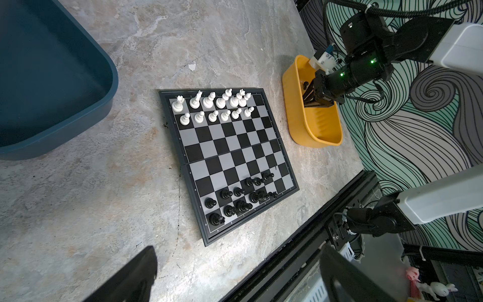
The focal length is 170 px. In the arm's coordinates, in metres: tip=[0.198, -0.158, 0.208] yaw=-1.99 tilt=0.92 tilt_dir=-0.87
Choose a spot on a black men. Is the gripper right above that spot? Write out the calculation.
Black men: pixel (238, 191)
Going straight down, the gripper lands at: (170, 231)
Offset right in the image ≈ 0.108 m
Offset up in the image ≈ 0.060 m
Image right, in the arm's axes = (cos(yaw), sin(yaw)) = (cos(-1.99), sin(-1.99)) = (-0.407, -0.913)
Image up, in the arm's axes = (-sin(yaw), cos(yaw)) = (0.913, -0.407)
Move = offset right * image right + offset up * image up = 0.108 * (-0.407, -0.913) + 0.060 * (0.913, -0.407) = (0.011, -0.123) m
New position = tip + move = (0.198, -0.158) + (0.011, -0.123) = (0.209, -0.281) m
Length of the move = sqrt(0.011^2 + (-0.123)^2) = 0.123 m
Lined up (within 0.02 m)? 0.123 >= 0.02, so no
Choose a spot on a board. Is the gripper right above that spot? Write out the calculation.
Board: pixel (230, 146)
Going straight down, the gripper lands at: (170, 231)
Offset right in the image ≈ 0.091 m
Offset up in the image ≈ 0.140 m
Image right, in the arm's axes = (cos(yaw), sin(yaw)) = (cos(-1.99), sin(-1.99)) = (-0.407, -0.913)
Image up, in the arm's axes = (-sin(yaw), cos(yaw)) = (0.913, -0.407)
Move = offset right * image right + offset up * image up = 0.091 * (-0.407, -0.913) + 0.140 * (0.913, -0.407) = (0.091, -0.140) m
New position = tip + move = (0.198, -0.158) + (0.091, -0.140) = (0.289, -0.298) m
Length of the move = sqrt(0.091^2 + (-0.140)^2) = 0.167 m
Lined up (within 0.02 m)? 0.167 >= 0.02, so no
